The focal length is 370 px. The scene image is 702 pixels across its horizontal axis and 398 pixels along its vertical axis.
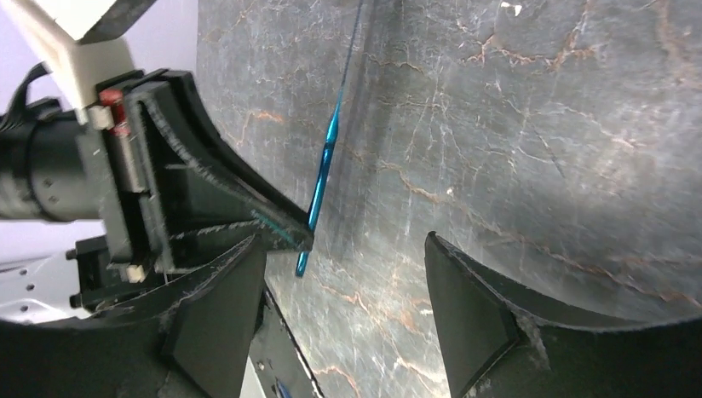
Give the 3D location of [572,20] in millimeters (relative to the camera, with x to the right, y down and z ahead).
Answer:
(71, -57, 118)

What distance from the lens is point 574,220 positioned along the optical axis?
0.405 ft

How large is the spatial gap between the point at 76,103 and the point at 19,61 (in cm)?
47.4

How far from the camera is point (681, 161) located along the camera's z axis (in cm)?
10.0

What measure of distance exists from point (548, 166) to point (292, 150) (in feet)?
0.659

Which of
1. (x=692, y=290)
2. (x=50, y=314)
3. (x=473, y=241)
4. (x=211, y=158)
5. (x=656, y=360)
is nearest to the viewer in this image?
(x=656, y=360)

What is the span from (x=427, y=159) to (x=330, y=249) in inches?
4.37

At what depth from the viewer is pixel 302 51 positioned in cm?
26.3

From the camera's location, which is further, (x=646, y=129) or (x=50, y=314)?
(x=50, y=314)

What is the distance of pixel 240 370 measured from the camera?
0.114 m

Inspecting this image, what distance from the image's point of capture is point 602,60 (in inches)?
4.41

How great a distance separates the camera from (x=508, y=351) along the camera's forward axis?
72mm

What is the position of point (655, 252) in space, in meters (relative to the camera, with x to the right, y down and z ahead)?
(0.088, 0.016, 0.106)

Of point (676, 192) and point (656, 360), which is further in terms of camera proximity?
point (676, 192)

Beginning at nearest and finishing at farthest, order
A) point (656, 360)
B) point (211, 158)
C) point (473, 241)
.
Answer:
1. point (656, 360)
2. point (473, 241)
3. point (211, 158)

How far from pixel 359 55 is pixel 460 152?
9.0cm

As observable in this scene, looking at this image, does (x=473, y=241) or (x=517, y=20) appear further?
(x=473, y=241)

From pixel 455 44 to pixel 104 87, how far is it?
0.517 feet

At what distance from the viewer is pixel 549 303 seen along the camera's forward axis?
0.267 ft

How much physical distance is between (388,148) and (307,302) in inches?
6.30

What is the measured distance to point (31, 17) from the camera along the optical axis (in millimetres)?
147

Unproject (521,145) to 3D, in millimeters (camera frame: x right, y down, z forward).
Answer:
(63, -20, 136)

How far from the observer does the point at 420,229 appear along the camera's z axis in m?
0.184
